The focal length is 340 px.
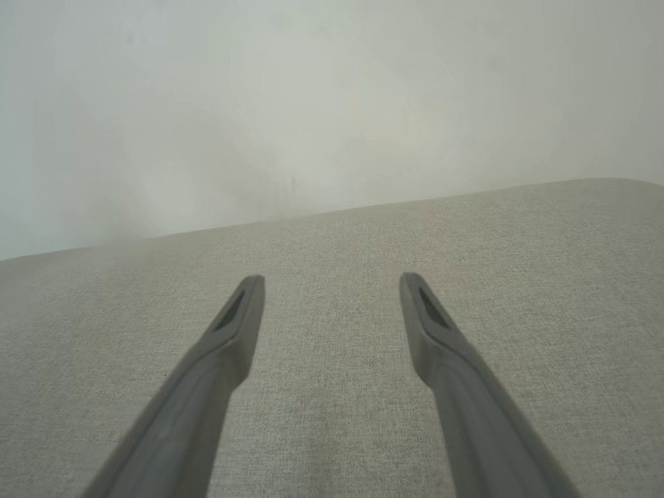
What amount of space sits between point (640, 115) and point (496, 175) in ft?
0.72

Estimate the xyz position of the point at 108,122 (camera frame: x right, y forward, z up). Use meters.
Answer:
(-0.360, 0.573, 0.204)

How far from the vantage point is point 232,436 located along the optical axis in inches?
6.95

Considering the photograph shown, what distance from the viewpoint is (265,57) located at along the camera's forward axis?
0.51 metres

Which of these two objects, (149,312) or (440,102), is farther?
(440,102)

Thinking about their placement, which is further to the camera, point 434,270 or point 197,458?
point 434,270

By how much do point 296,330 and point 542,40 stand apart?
0.52 m

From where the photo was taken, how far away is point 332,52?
500 mm

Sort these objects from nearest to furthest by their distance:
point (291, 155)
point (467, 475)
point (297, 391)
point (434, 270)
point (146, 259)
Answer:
point (467, 475), point (297, 391), point (434, 270), point (146, 259), point (291, 155)

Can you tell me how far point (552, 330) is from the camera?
0.20m

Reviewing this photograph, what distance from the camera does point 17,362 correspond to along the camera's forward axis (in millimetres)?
261

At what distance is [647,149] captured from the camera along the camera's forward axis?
1.658 feet

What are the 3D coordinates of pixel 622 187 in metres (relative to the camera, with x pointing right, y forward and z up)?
(0.328, 0.368, 0.070)

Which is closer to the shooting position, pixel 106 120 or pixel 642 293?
pixel 642 293

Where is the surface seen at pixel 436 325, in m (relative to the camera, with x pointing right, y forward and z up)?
(0.027, 0.085, -0.020)

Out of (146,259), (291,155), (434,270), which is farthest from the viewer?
(291,155)

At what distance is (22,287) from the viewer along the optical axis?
1.252 feet

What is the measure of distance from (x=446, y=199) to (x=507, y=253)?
15.5 centimetres

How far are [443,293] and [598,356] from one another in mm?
98

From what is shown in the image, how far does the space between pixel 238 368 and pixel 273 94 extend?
1.708ft

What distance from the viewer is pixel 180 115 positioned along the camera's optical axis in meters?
0.56

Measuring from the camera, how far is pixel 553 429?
0.15m

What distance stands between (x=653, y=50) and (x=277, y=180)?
577 millimetres
